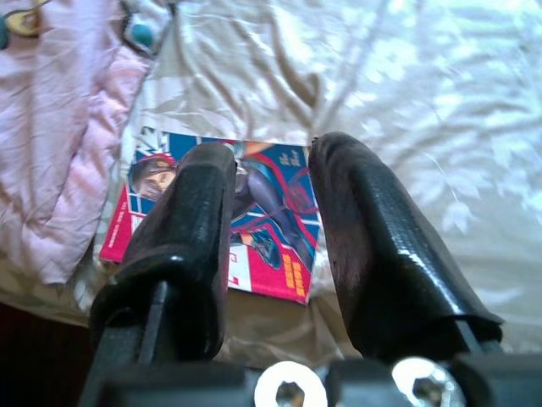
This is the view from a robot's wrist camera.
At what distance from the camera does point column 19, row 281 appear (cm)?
~38.2 cm
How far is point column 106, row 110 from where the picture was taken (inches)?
~15.5 in
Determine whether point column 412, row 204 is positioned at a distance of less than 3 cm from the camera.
Nope
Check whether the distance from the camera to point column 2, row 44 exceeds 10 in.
Yep
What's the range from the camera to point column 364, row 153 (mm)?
~74 mm
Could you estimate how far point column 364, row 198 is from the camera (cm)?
~6.5 cm
